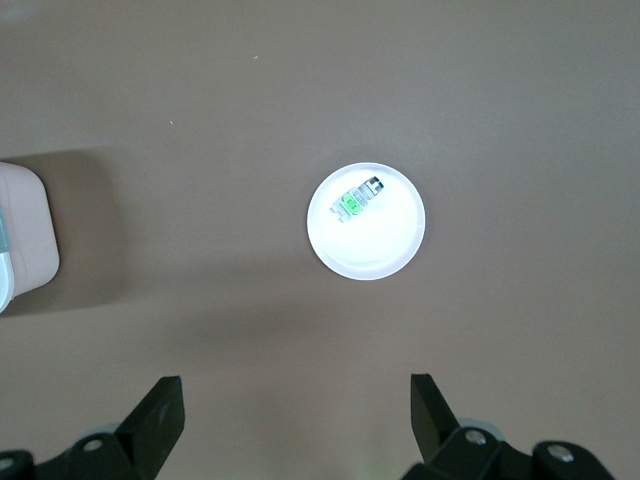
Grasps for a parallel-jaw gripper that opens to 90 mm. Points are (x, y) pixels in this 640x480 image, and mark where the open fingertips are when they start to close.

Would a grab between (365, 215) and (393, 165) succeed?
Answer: No

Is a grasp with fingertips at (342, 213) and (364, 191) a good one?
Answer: No

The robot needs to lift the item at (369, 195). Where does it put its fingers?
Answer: [[348, 183], [369, 212]]

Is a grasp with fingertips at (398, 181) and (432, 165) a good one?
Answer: No

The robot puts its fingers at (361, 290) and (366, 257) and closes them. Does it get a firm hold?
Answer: Yes

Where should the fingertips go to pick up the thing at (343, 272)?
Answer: [[399, 214], [433, 198]]

